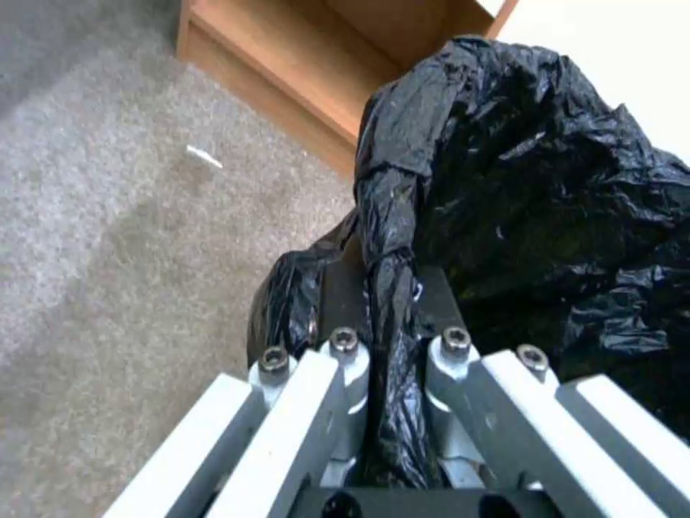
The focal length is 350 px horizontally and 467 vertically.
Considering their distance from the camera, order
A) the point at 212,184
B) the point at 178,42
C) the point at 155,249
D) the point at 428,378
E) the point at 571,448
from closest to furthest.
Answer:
the point at 571,448 → the point at 428,378 → the point at 155,249 → the point at 212,184 → the point at 178,42

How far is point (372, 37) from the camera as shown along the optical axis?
743mm

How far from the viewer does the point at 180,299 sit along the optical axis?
38.2 cm

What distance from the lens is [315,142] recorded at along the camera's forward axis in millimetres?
585

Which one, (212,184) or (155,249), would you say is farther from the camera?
(212,184)

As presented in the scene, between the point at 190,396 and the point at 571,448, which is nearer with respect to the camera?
the point at 571,448

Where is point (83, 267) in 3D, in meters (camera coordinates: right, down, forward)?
(-0.264, 0.007, 0.350)

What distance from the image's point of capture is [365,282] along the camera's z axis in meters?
0.114

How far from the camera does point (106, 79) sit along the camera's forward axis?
46.8 centimetres

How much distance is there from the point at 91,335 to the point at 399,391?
1.133ft

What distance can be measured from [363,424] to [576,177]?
0.500 feet

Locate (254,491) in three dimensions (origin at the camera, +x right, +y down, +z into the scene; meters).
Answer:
(-0.016, 0.030, 0.060)

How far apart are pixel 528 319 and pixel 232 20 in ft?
1.765

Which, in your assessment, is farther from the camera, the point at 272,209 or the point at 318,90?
the point at 318,90

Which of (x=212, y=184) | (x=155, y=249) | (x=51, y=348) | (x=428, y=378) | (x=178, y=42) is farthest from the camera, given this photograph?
(x=178, y=42)

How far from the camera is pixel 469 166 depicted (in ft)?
0.527

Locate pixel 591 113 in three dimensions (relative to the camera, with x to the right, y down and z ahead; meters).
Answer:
(0.118, -0.052, 0.165)

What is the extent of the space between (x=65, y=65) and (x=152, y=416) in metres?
0.370

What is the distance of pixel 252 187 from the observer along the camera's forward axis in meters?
0.502

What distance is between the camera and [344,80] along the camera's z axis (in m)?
0.622

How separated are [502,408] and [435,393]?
0.021 metres

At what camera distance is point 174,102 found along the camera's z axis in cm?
50.5

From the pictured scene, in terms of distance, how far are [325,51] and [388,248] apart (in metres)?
0.604
